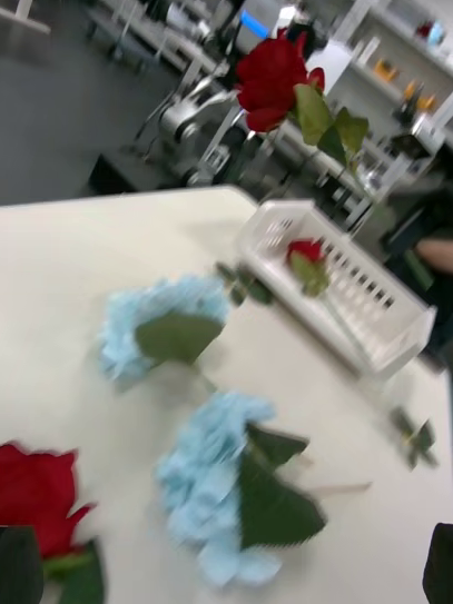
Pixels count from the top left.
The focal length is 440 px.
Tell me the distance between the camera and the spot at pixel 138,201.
About 77.6 cm
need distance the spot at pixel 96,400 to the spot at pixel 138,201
About 45.6 cm
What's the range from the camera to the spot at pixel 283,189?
About 398.7 cm
